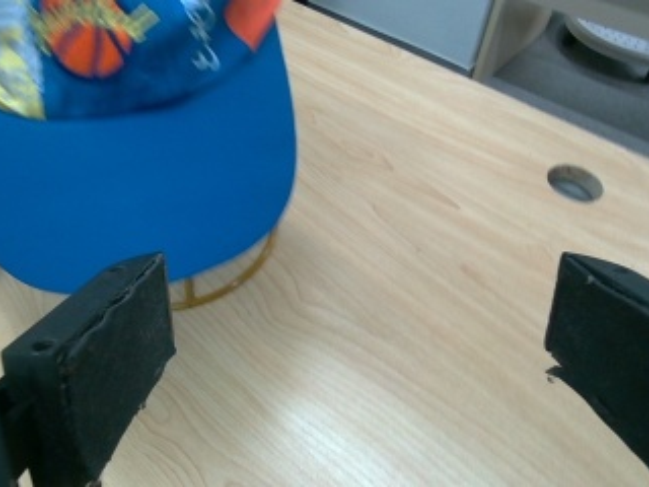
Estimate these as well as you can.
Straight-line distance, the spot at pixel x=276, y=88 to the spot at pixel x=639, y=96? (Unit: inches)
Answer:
approx 72.7 in
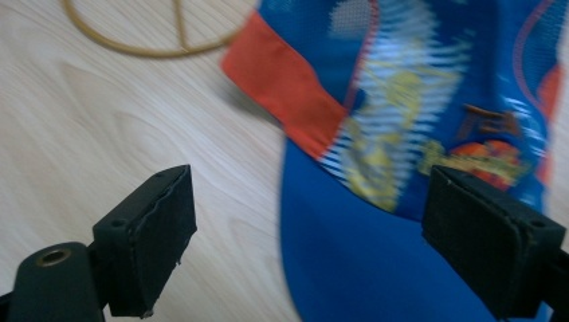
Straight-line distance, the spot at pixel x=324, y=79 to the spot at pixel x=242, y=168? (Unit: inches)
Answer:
approx 2.7 in
